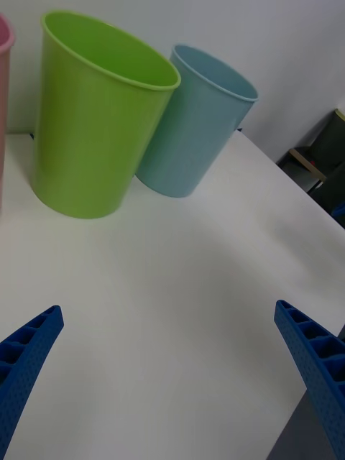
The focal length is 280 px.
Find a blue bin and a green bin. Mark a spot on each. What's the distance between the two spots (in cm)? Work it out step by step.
Blue bin: pixel (194, 122), depth ≈ 45.0 cm
Green bin: pixel (97, 118), depth ≈ 31.5 cm
Offset in the image plane ≈ 12.8 cm
Depth offset = 45.0 - 31.5 = 13.5 cm
Distance = √(offset in the image plane² + depth offset²) = √(12.8² + 13.5²) = 18.6 cm
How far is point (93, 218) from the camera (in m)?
0.450
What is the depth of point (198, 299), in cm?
43.2
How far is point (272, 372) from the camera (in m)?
0.403
